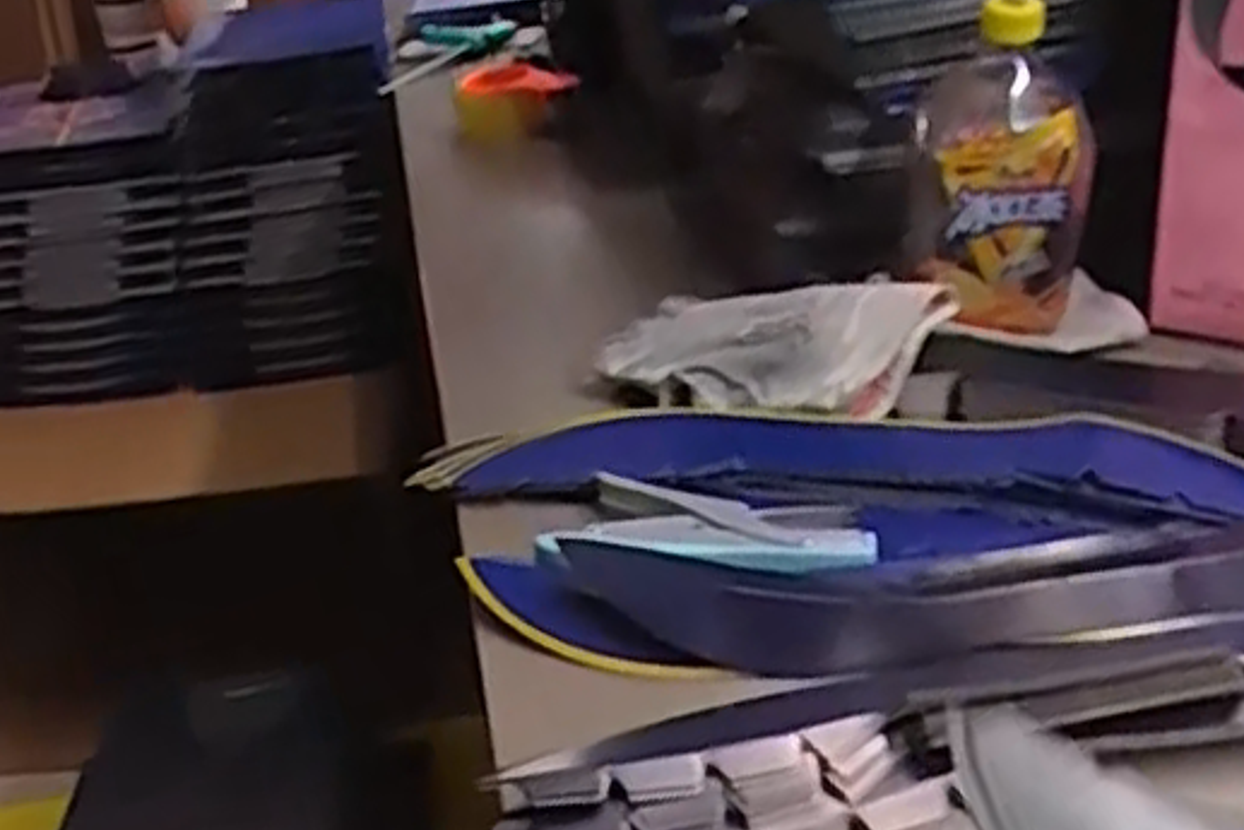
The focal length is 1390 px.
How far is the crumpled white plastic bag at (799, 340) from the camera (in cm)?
79.9
